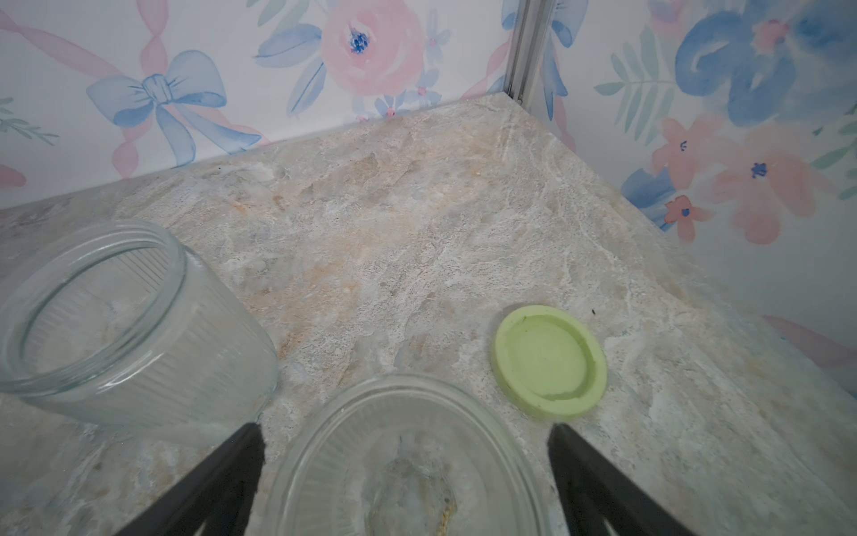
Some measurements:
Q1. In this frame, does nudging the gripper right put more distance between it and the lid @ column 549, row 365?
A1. no

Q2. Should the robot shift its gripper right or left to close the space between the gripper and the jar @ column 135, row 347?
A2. left

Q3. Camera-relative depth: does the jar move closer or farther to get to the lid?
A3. farther

